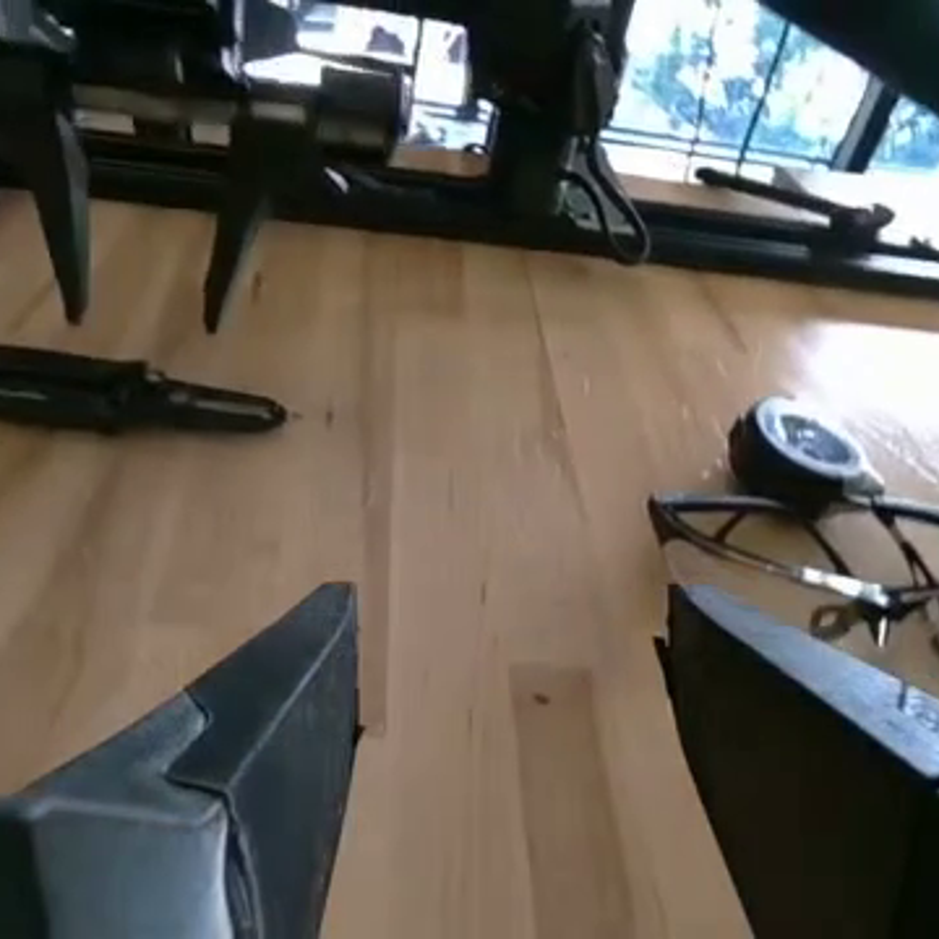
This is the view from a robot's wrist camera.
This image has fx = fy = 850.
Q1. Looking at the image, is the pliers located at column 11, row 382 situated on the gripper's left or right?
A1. left

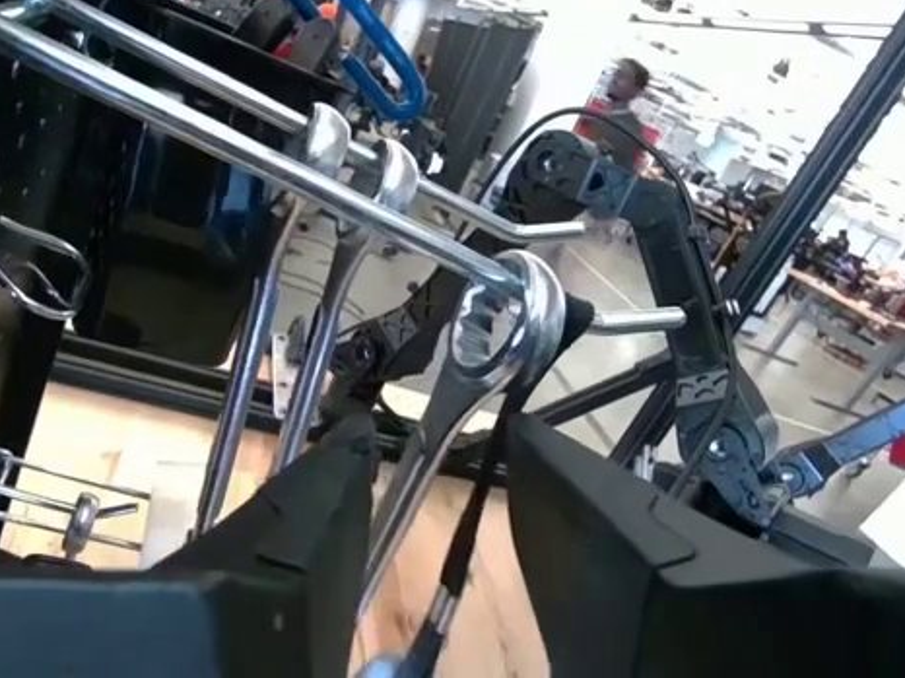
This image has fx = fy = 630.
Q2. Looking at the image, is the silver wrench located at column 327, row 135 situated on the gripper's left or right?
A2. left

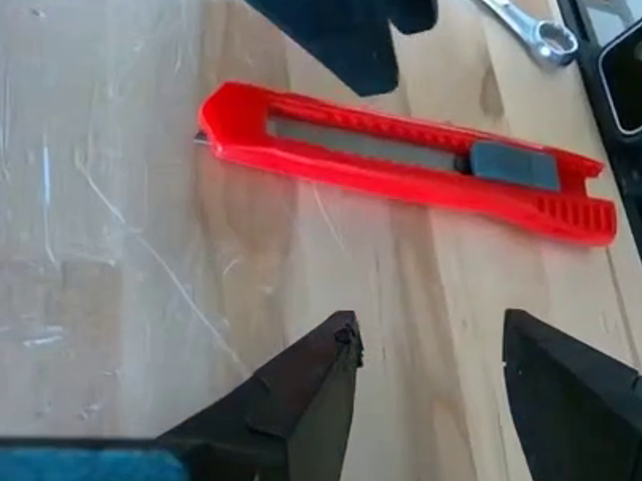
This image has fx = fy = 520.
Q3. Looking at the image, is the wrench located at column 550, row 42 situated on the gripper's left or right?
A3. right

